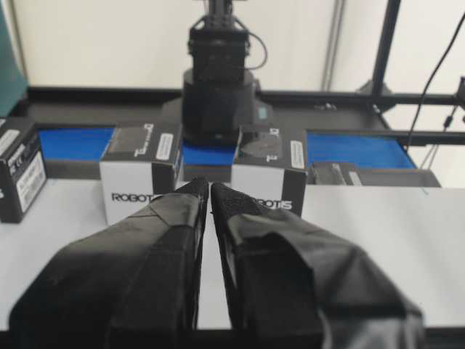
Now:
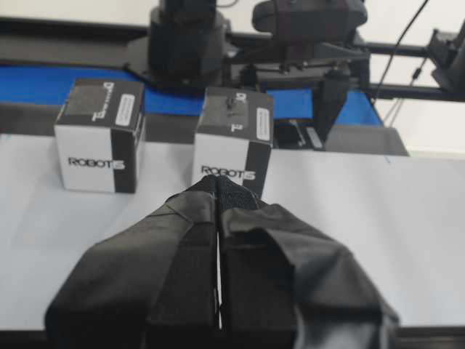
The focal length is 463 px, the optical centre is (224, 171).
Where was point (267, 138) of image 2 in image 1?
[302, 167]
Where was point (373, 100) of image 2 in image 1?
[406, 148]
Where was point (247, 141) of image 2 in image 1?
[282, 170]
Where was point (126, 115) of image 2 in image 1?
[165, 151]
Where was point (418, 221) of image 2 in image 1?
[462, 247]
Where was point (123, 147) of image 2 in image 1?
[164, 183]
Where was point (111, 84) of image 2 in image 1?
[151, 125]
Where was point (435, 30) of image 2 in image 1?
[462, 78]
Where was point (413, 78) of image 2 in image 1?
[445, 126]
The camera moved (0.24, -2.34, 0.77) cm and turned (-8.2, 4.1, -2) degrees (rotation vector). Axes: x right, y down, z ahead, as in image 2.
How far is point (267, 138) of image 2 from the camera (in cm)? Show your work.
Match in image 1: (302, 167)
Lens distortion: small
Without the rotation = (302, 167) rotated by (8.2, -4.1, 2) degrees = (270, 103)
Parallax in y = 103 − 138 = -35 px
Pixels from centre = 103 − 171 = -68 px
Depth = (focal length × move down − pixels from centre × move ahead) ÷ parallax = (463 × (-2.34) − (-68) × 0.77) ÷ (-35) = (-1083.42 − (-52.36)) ÷ (-35) = -1031.06 ÷ (-35) = 29.5 cm
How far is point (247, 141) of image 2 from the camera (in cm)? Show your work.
Match in image 1: (282, 170)
Lens distortion: small
Without the rotation = (282, 170) rotated by (8.2, -4.1, 2) degrees = (250, 105)
Parallax in y = 105 − 141 = -36 px
Pixels from centre = 105 − 171 = -66 px
Depth = (focal length × move down − pixels from centre × move ahead) ÷ parallax = (463 × (-2.34) − (-66) × 0.77) ÷ (-36) = (-1083.42 − (-50.82)) ÷ (-36) = -1032.6 ÷ (-36) = 28.7 cm
